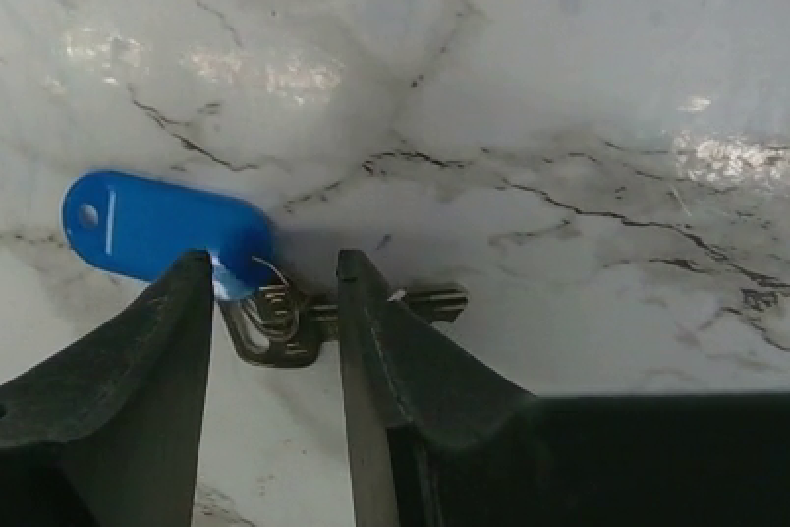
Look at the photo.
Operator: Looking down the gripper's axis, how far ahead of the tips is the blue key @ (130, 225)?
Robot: 0.015 meters along the approach axis.
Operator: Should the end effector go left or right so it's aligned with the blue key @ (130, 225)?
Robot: Left, as far as I can tell.
